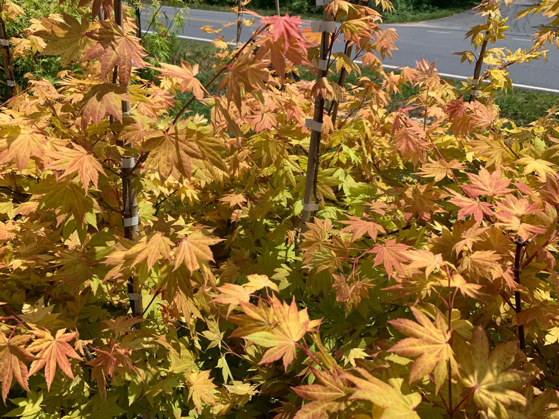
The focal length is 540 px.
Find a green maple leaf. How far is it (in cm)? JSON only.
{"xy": [283, 333], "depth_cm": 51.5}
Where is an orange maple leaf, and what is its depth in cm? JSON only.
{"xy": [425, 346], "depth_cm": 46.2}
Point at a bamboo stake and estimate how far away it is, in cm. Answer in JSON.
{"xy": [315, 134], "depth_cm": 76.5}
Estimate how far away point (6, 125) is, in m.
0.584
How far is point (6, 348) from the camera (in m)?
0.539
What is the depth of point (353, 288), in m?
0.650
